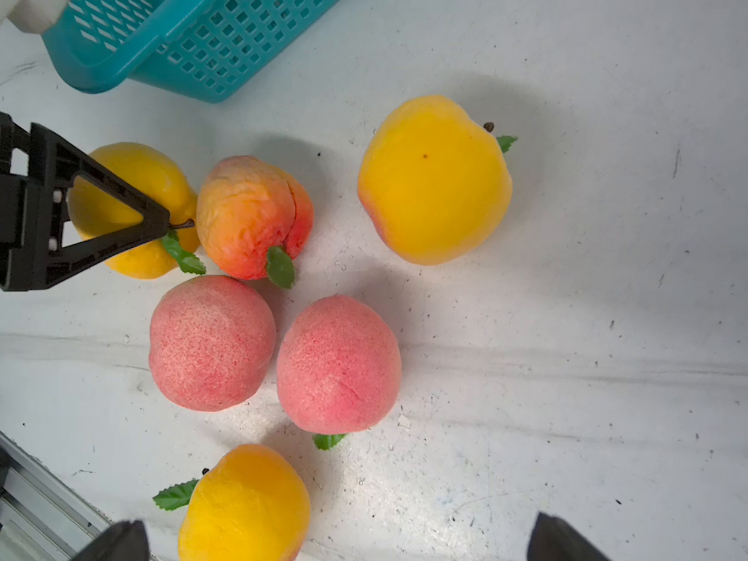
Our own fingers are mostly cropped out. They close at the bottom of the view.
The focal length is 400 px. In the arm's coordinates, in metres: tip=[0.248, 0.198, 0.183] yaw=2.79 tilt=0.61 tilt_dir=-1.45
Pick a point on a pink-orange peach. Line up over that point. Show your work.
Pink-orange peach: pixel (339, 360)
Spot straight below the gripper: (417, 422)
Gap right in the image ≈ -0.031 m
Gap up in the image ≈ 0.037 m
Image right, in the arm's axes = (cos(yaw), sin(yaw)) = (cos(2.79), sin(2.79)) = (-0.939, 0.344)
Image up, in the arm's axes = (-sin(yaw), cos(yaw)) = (-0.344, -0.939)
Move = gap right × image right + gap up × image up = -0.031 × (-0.939, 0.344) + 0.037 × (-0.344, -0.939) = (0.016, -0.045) m
Target = tip + move = (0.248, 0.198) + (0.016, -0.045) = (0.264, 0.153) m
Length of the move = √(0.016² + (-0.045)²) = 0.048 m
Lined up before the move (within 0.02 m)? 0.048 ≥ 0.02, so no
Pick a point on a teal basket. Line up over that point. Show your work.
Teal basket: pixel (188, 15)
Spot straight below the gripper: (417, 422)
Gap right in the image ≈ -0.095 m
Gap up in the image ≈ 0.189 m
Image right, in the arm's axes = (cos(yaw), sin(yaw)) = (cos(2.79), sin(2.79)) = (-0.939, 0.344)
Image up, in the arm's axes = (-sin(yaw), cos(yaw)) = (-0.344, -0.939)
Move = gap right × image right + gap up × image up = -0.095 × (-0.939, 0.344) + 0.189 × (-0.344, -0.939) = (0.024, -0.210) m
Target = tip + move = (0.248, 0.198) + (0.024, -0.210) = (0.272, -0.012) m
Length of the move = √(0.024² + (-0.210)²) = 0.211 m
Lined up before the move (within 0.02 m)? 0.211 ≥ 0.02, so no
